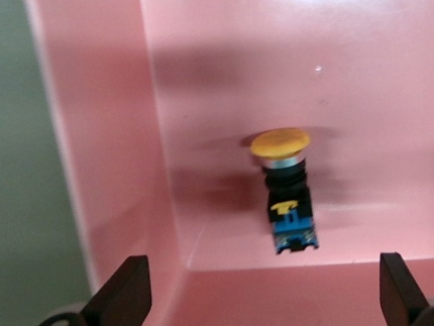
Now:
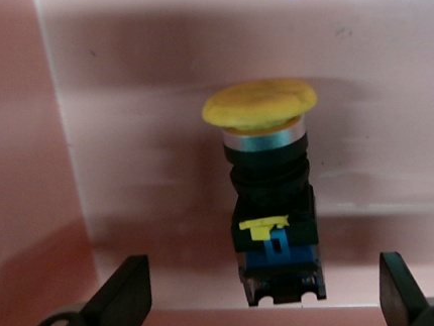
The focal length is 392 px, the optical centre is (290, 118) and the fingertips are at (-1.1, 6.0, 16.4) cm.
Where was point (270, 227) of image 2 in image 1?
[288, 206]
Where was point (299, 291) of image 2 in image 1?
[304, 245]
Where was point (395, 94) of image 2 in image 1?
[353, 134]
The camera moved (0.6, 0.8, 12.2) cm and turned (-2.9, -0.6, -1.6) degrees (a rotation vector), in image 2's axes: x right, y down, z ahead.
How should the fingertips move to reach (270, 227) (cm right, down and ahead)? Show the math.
Match in image 1: (288, 206)
Lens distortion: small
Without the rotation = (288, 206) rotated by (2.9, 0.6, 1.6) degrees = (290, 185)
Parallax in y = 185 - 227 = -42 px
Pixels from centre = 185 - 118 = 67 px
Depth = (focal length × move down - pixels from centre × move ahead) / parallax = (392 × 0.8 - 67 × 12.2) / (-42) = (313.6 - 817.4) / (-42) = -503.8 / (-42) = 12.0 cm
Right of the camera = (x - centre x) × depth / focal length = (270 - 290) × 12.0 / 392 = -0.6 cm
Down from the camera = (y - centre y) × depth / focal length = (227 - 118) × 12.0 / 392 = 3.3 cm
Offset = (right, down, depth) - fingertips = (-0.6, 3.3, 12.0) - (-1.1, 6.0, 16.4) = (0.5, -2.7, -4.4) cm
Would closing now pinch that exact spot? no
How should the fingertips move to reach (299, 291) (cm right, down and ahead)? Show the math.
Match in image 1: (304, 245)
Lens distortion: small
Without the rotation = (304, 245) rotated by (2.9, 0.6, 1.6) degrees = (305, 224)
Parallax in y = 224 - 291 = -67 px
Pixels from centre = 224 - 118 = 106 px
Depth = (focal length × move down - pixels from centre × move ahead) / parallax = (392 × 0.8 - 106 × 12.2) / (-67) = (313.6 - 1293.2) / (-67) = -979.6 / (-67) = 14.6 cm
Right of the camera = (x - centre x) × depth / focal length = (299 - 290) × 14.6 / 392 = 0.3 cm
Down from the camera = (y - centre y) × depth / focal length = (291 - 118) × 14.6 / 392 = 6.4 cm
Offset = (right, down, depth) - fingertips = (0.3, 6.4, 14.6) - (-1.1, 6.0, 16.4) = (1.4, 0.4, -1.8) cm
Would closing now pinch that exact spot? yes
